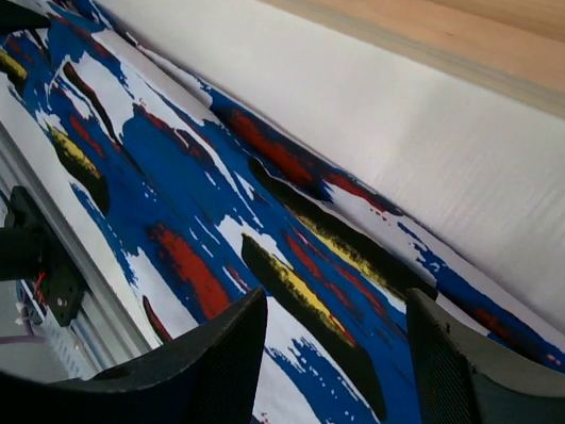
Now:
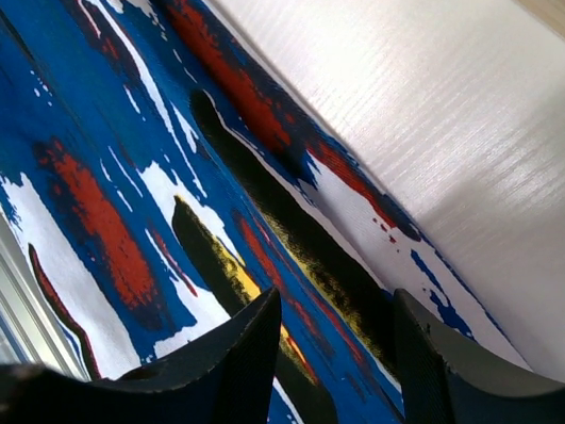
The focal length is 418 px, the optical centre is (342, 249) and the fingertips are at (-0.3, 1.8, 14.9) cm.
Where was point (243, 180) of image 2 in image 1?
[286, 205]
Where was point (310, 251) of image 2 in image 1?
[337, 238]
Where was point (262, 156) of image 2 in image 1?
[295, 187]
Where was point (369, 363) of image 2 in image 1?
[389, 312]
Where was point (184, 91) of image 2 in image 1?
[243, 159]
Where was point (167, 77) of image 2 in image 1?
[232, 155]
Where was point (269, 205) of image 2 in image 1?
[305, 216]
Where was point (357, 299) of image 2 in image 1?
[373, 261]
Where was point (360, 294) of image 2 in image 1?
[373, 257]
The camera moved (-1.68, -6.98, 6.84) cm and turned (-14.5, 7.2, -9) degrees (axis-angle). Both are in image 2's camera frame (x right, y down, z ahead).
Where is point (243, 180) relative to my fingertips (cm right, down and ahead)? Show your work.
Same point in image 1: (286, 205)
Lens distortion: small
Corrected for the turn = (286, 205) rotated by (14.5, -7.2, 9) degrees = (243, 77)
Shift in y = 77 − 180 = -103 px
Pixels from centre = 77 − 249 = -172 px
Depth = (focal length × move down − pixels from centre × move ahead) ÷ shift = (418 × (-6.98) − (-172) × 6.84) ÷ (-103) = (-2917.64 − (-1176.48)) ÷ (-103) = -1741.16 ÷ (-103) = 16.9 cm
Right of the camera = (x − centre x) × depth ÷ focal length = (243 − 342) × 16.9 ÷ 418 = -4.0 cm
Down from the camera = (y − centre y) × depth ÷ focal length = (180 − 249) × 16.9 ÷ 418 = -2.8 cm
From the fingertips = (right, down, depth) − fingertips = (-4.0, -2.8, 16.9) − (-0.3, 1.8, 14.9) = (-3.7, -4.6, 2.0) cm
Would closing now pinch that exact spot? no
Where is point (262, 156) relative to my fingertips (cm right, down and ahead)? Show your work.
Same point in image 1: (295, 187)
Lens distortion: small
Corrected for the turn = (295, 187) rotated by (14.5, -7.2, 9) degrees = (255, 58)
Shift in y = 58 − 156 = -98 px
Pixels from centre = 58 − 249 = -191 px
Depth = (focal length × move down − pixels from centre × move ahead) ÷ shift = (418 × (-6.98) − (-191) × 6.84) ÷ (-98) = (-2917.64 − (-1306.44)) ÷ (-98) = -1611.2 ÷ (-98) = 16.4 cm
Right of the camera = (x − centre x) × depth ÷ focal length = (262 − 342) × 16.4 ÷ 418 = -3.1 cm
Down from the camera = (y − centre y) × depth ÷ focal length = (156 − 249) × 16.4 ÷ 418 = -3.6 cm
From the fingertips = (right, down, depth) − fingertips = (-3.1, -3.6, 16.4) − (-0.3, 1.8, 14.9) = (-2.8, -5.4, 1.5) cm
Would closing now pinch that exact spot? no
